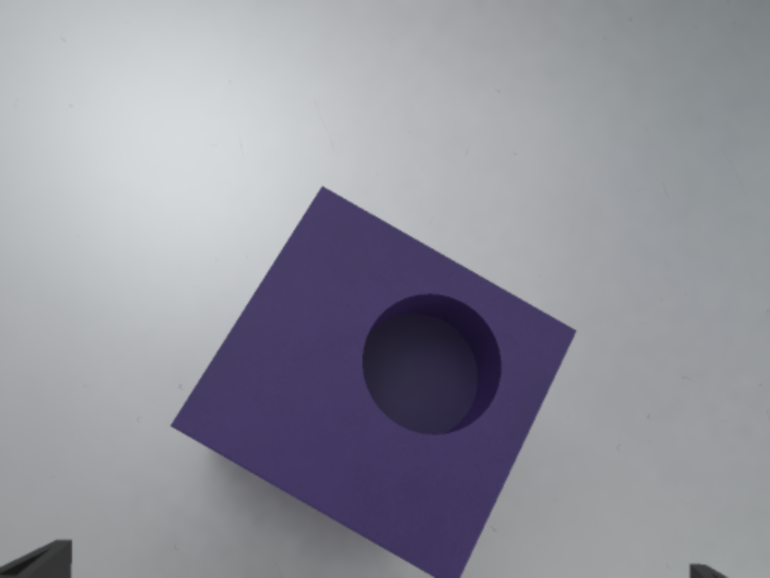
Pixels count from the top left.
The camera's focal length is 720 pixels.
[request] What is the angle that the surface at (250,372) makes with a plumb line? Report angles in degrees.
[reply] 90
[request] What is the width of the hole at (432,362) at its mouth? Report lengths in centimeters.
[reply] 3.2
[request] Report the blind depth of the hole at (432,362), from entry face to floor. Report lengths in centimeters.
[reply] 2.1
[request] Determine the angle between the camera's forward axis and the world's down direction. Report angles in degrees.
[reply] 16
